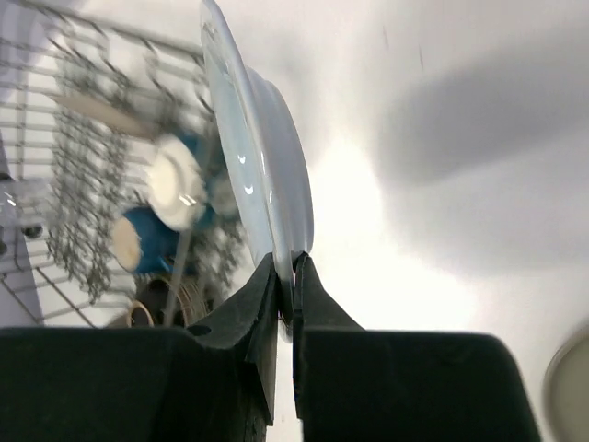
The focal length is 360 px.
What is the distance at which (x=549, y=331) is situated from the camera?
24.9 centimetres

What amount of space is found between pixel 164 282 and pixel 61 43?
428 mm

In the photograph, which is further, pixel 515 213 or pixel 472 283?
pixel 472 283

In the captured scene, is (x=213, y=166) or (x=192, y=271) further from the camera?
(x=192, y=271)

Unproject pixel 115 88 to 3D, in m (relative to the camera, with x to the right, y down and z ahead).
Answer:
(-0.255, -0.178, 0.491)

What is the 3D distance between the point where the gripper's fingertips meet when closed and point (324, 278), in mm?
203

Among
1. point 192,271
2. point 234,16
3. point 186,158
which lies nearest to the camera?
point 186,158

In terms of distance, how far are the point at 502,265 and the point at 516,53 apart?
5.73 inches

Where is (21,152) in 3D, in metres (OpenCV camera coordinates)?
(-0.541, -0.129, 0.690)

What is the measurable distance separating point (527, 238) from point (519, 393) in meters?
0.26

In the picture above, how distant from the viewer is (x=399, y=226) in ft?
0.98

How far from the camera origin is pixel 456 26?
0.26 m

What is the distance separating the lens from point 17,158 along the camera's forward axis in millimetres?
711

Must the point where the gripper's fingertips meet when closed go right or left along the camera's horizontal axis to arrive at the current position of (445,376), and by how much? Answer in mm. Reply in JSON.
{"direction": "right", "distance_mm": 18}

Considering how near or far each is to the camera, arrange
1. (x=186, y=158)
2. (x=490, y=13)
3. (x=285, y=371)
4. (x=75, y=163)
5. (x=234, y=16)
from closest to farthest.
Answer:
(x=285, y=371)
(x=490, y=13)
(x=186, y=158)
(x=234, y=16)
(x=75, y=163)

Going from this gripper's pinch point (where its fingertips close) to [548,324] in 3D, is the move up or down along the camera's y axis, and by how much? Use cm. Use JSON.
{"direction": "down", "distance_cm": 5.5}

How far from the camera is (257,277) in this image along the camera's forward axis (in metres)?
0.12

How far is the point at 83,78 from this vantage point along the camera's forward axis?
530 mm

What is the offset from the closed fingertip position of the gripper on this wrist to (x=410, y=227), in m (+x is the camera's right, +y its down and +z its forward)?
(0.094, -0.011, 0.145)

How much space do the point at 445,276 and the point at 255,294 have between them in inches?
8.83

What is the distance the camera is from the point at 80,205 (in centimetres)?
58.8

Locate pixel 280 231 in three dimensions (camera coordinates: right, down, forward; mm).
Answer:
(-7, 4, 124)

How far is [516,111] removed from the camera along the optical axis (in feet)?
0.80

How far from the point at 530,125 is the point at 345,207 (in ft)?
0.50

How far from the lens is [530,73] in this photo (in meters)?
0.24

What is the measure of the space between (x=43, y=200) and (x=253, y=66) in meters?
0.52

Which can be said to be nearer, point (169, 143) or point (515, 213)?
point (515, 213)
